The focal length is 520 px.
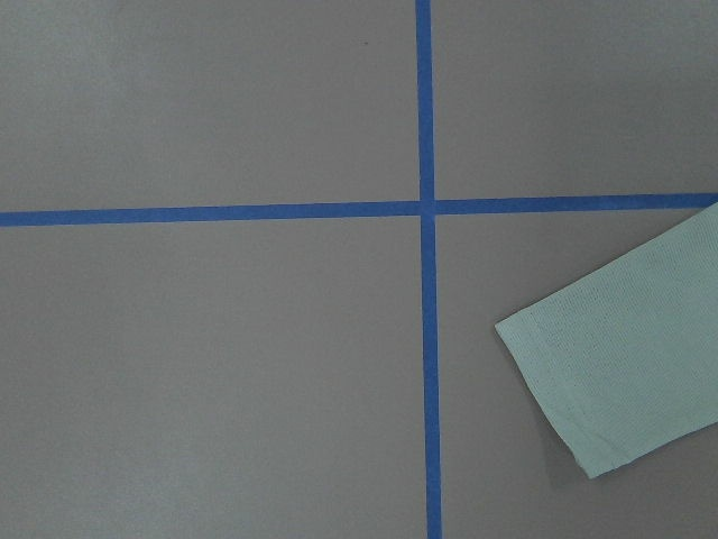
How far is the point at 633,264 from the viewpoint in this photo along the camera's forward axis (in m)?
0.35

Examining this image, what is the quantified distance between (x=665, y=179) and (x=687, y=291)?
0.249 feet

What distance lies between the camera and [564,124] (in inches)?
13.75

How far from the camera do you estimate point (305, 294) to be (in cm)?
35.7

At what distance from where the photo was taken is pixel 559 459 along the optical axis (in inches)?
13.79

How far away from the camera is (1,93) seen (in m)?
0.37

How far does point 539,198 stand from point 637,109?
88 millimetres

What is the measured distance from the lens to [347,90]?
1.167 ft

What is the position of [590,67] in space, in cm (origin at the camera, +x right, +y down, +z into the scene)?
(15.5, -13.7, 34.9)

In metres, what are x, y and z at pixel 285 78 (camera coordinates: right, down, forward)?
(-0.051, -0.133, 0.357)

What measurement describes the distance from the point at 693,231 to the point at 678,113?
7.9cm

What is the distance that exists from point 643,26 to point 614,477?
0.30m

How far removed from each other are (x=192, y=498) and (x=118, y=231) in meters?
0.19

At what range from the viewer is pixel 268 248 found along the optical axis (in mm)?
358

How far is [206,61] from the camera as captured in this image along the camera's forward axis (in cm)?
36.0

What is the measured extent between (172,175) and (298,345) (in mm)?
146

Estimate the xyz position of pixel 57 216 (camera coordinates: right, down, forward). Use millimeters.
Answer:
(-211, -39, 364)

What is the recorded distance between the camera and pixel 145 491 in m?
0.36
